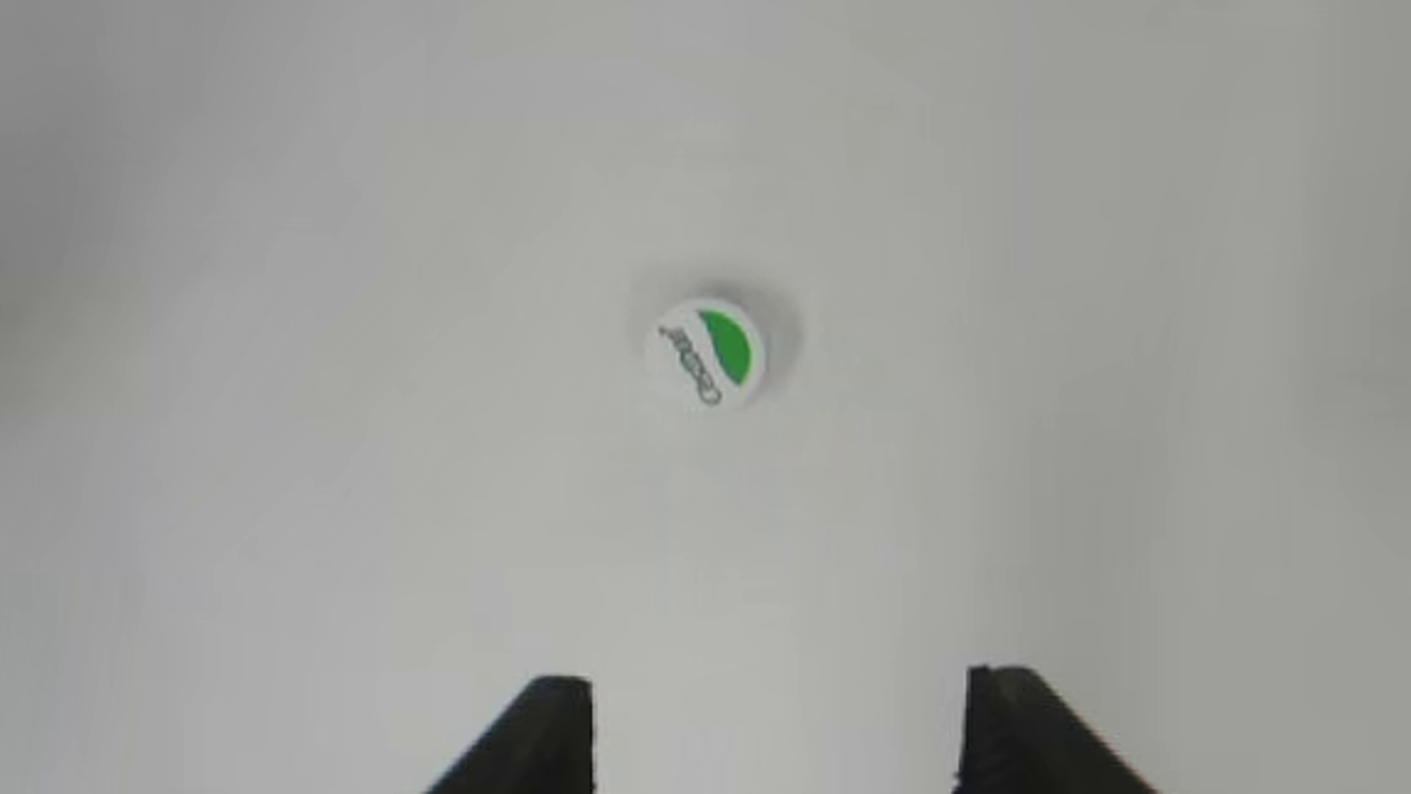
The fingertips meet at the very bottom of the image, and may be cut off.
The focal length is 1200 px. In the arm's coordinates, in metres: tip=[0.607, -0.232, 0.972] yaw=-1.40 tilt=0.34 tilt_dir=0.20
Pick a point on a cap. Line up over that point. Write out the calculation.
Cap: pixel (714, 352)
Going straight down, the gripper lands at: (775, 548)
Gap right in the picture ≈ -0.015 m
Gap up in the picture ≈ 0.048 m
Picture right, in the arm's axes = (cos(yaw), sin(yaw)) = (cos(-1.40), sin(-1.40)) = (0.170, -0.985)
Picture up, in the arm's axes = (-sin(yaw), cos(yaw)) = (0.985, 0.170)
Move = gap right * picture right + gap up * picture up = -0.015 * (0.170, -0.985) + 0.048 * (0.985, 0.170) = (0.045, 0.023) m
Goal = tip + move = (0.607, -0.232) + (0.045, 0.023) = (0.652, -0.209) m
Length of the move = sqrt(0.045^2 + 0.023^2) = 0.051 m
Lined up before moving (within 0.02 m)? 0.051 >= 0.02, so no
